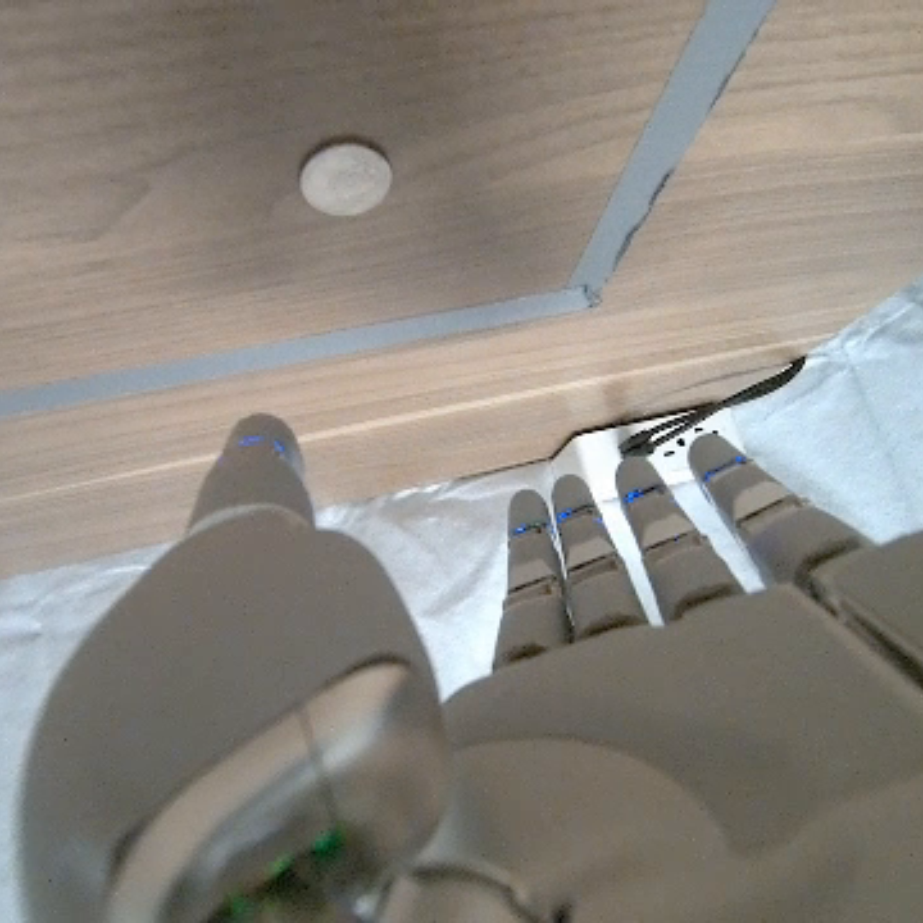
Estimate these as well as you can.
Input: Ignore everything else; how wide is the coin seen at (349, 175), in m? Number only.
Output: 0.023
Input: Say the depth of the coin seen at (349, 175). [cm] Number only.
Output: 14.7
